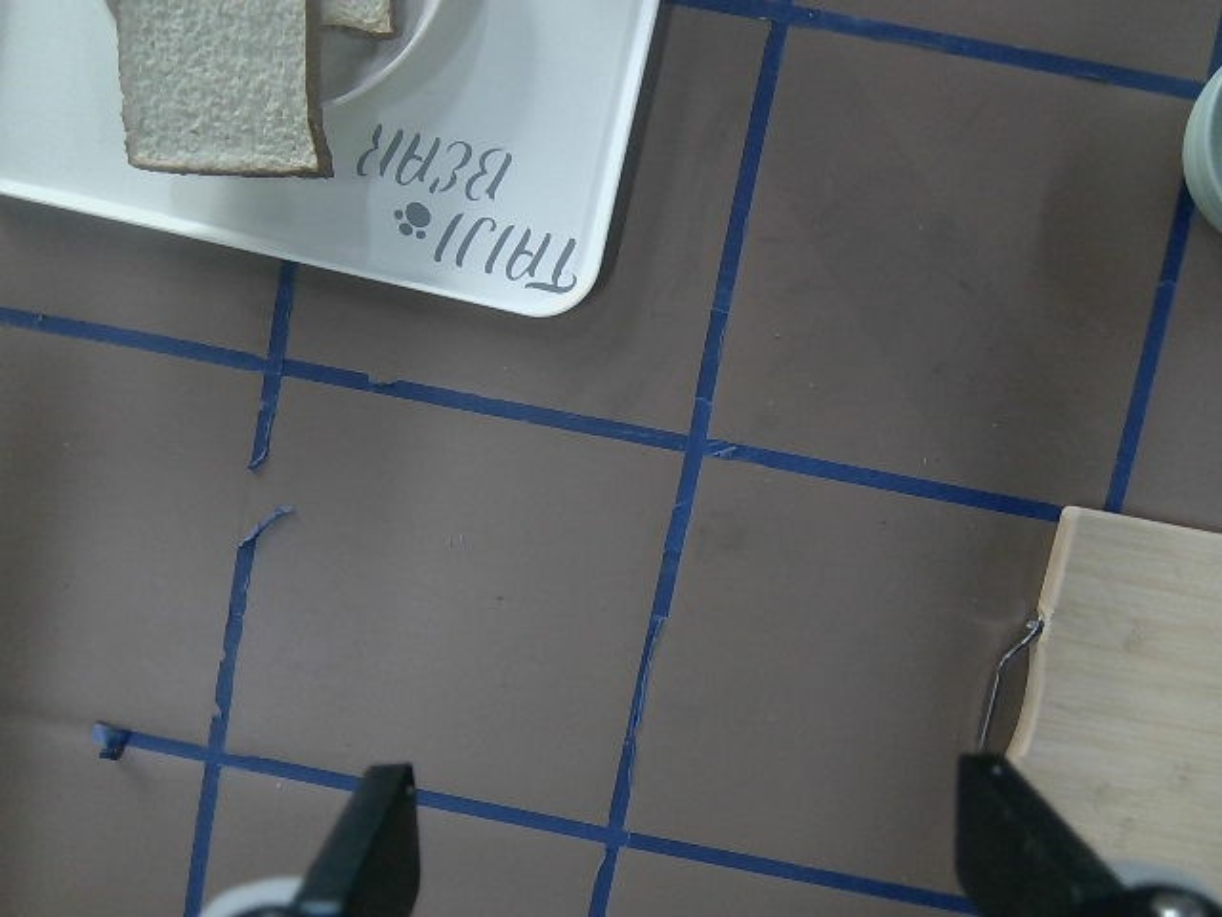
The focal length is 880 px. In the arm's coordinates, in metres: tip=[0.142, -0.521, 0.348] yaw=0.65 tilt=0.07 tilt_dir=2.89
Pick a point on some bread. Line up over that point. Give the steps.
Bread: pixel (218, 75)
Spot straight below the gripper: (663, 534)
Error right in the image: about -0.212 m
Error up in the image: about 0.235 m
Image right, in the arm's axes = (cos(yaw), sin(yaw)) = (cos(0.65), sin(0.65)) = (0.796, 0.605)
Image up, in the arm's axes = (-sin(yaw), cos(yaw)) = (-0.605, 0.796)
Move = error right * image right + error up * image up = -0.212 * (0.796, 0.605) + 0.235 * (-0.605, 0.796) = (-0.311, 0.059) m
Goal = tip + move = (0.142, -0.521) + (-0.311, 0.059) = (-0.169, -0.462) m
Distance to move = sqrt((-0.311)^2 + 0.059^2) = 0.317 m
Lined up to begin with (within 0.02 m)? 0.317 >= 0.02, so no
